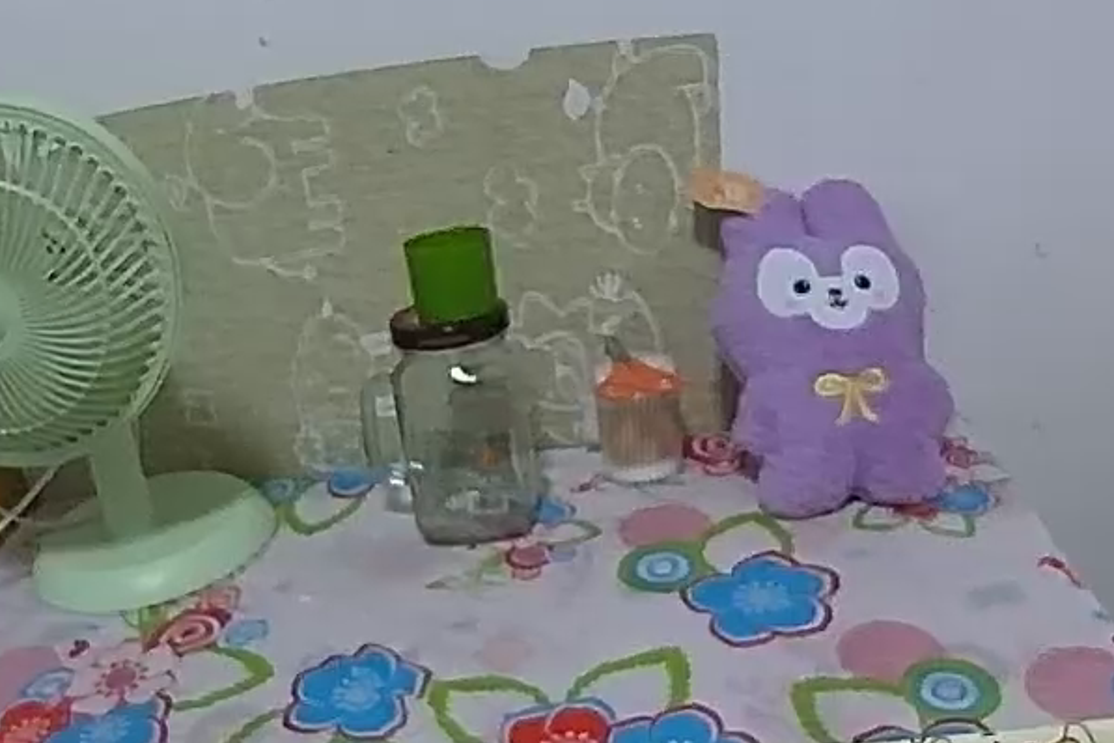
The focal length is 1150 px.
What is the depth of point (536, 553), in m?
0.686
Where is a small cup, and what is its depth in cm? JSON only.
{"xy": [642, 415], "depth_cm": 73.4}
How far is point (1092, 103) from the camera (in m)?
0.734
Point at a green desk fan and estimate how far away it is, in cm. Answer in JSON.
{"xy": [4, 335], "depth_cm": 55.1}
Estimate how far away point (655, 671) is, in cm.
56.3
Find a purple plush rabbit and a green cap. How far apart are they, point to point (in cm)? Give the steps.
Purple plush rabbit: pixel (829, 353), depth ~ 68.1 cm
Green cap: pixel (454, 277), depth ~ 65.0 cm
Difference in the image plane ~ 22.5 cm
Depth difference = 68.1 - 65.0 = 3.1 cm
Straight-line distance = sqrt(difference in the image plane**2 + depth difference**2) = sqrt(22.5**2 + 3.1**2) = 22.7 cm
